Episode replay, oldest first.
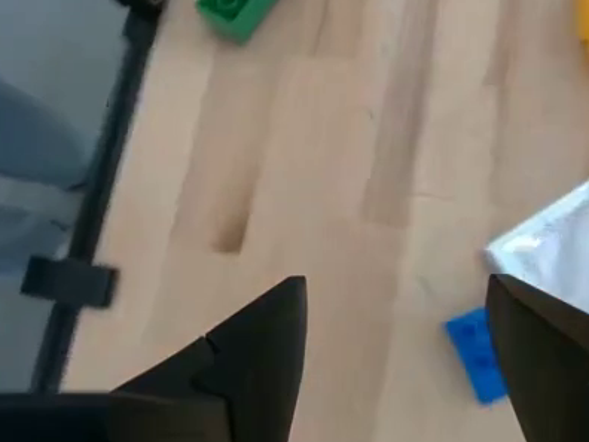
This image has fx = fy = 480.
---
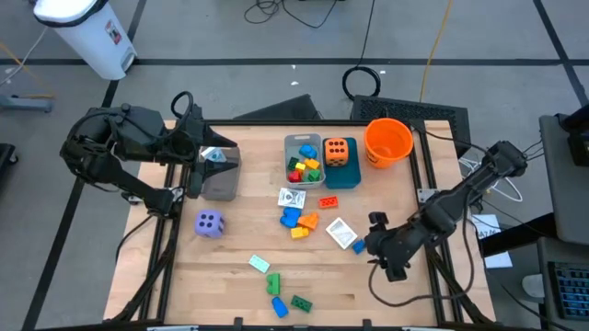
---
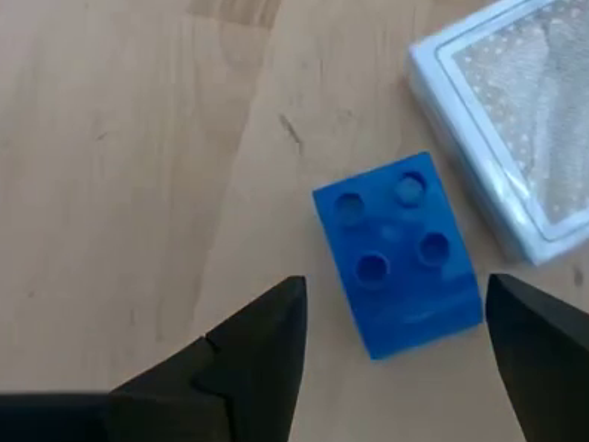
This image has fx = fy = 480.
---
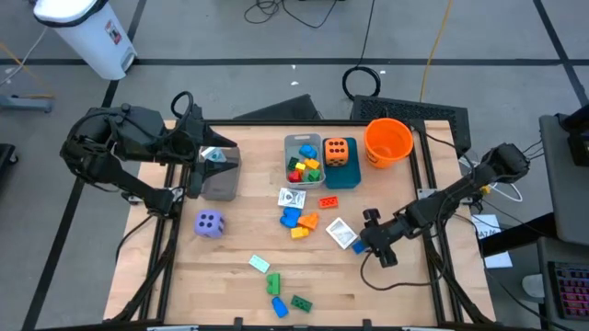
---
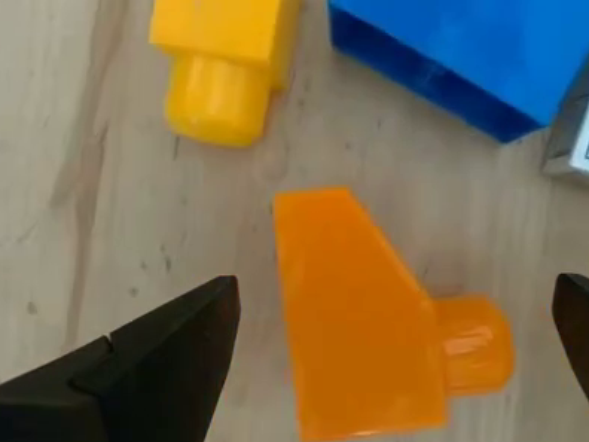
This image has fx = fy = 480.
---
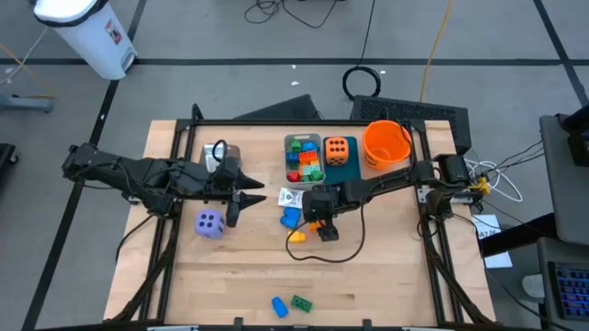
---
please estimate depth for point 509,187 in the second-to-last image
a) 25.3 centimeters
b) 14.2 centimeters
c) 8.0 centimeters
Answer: b) 14.2 centimeters
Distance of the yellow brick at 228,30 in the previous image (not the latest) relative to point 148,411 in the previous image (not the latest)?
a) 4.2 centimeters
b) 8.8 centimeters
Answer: b) 8.8 centimeters
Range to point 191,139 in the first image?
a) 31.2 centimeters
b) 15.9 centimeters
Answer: a) 31.2 centimeters
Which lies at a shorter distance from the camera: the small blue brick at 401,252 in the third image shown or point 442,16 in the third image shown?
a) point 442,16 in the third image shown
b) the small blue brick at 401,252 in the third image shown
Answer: b) the small blue brick at 401,252 in the third image shown
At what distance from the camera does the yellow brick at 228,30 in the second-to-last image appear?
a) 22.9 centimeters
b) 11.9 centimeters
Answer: b) 11.9 centimeters
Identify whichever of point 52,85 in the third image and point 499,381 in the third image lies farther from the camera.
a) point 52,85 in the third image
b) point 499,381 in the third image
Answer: a) point 52,85 in the third image
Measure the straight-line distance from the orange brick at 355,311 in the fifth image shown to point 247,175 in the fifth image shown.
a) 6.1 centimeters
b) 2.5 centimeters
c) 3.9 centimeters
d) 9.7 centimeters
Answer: a) 6.1 centimeters
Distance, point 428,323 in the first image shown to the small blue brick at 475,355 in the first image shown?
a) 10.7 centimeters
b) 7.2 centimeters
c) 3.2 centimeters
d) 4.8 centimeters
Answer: c) 3.2 centimeters
